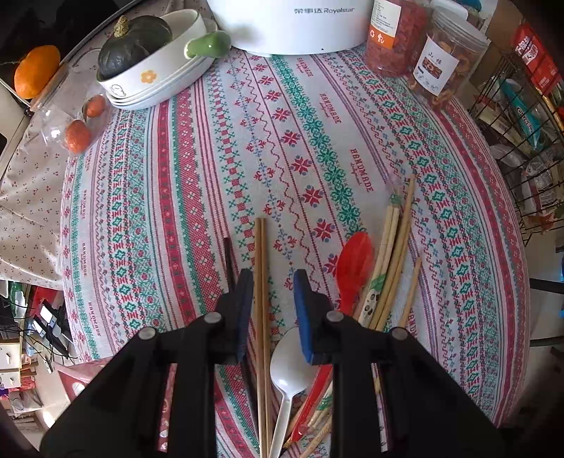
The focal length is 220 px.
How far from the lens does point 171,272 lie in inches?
6.52

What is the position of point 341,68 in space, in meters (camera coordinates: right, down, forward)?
(0.079, -0.176, 0.193)

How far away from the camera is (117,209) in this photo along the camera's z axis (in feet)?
0.613

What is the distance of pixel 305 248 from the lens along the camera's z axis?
6.23 inches

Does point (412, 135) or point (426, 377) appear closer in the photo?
point (426, 377)

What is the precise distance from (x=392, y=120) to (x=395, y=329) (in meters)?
0.191

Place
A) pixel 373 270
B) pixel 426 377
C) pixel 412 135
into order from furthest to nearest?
pixel 412 135
pixel 373 270
pixel 426 377

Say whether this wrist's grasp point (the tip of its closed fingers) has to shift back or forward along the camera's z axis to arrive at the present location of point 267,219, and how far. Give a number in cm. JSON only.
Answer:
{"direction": "forward", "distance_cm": 3.6}

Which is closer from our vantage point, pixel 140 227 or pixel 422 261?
pixel 422 261

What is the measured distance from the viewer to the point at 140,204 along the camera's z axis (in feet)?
0.603

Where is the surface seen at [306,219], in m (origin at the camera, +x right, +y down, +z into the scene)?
(0.025, -0.002, 0.163)

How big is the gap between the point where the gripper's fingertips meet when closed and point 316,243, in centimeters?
4.7

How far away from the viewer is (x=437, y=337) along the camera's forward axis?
12.3cm

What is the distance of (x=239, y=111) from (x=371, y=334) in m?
0.209

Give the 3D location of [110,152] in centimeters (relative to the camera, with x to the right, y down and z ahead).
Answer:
(-20.5, -8.9, 20.9)

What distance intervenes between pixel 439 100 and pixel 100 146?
422 mm

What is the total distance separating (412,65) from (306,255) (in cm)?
23.8

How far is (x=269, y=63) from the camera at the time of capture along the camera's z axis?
207 mm

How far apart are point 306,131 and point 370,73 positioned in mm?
125

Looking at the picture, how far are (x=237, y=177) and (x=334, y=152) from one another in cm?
8.5

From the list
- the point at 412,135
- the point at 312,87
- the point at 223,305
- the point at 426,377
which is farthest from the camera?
the point at 312,87

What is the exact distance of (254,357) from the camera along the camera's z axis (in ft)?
0.469

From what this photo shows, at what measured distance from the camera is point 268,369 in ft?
0.444

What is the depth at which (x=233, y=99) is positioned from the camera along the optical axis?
0.198 m

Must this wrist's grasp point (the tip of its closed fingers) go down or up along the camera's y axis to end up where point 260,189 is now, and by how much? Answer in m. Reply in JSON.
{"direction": "up", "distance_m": 0.061}

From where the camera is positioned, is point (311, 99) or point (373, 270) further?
point (311, 99)

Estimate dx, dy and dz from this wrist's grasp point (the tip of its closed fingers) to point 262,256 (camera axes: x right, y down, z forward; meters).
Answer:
(-0.007, -0.009, 0.028)
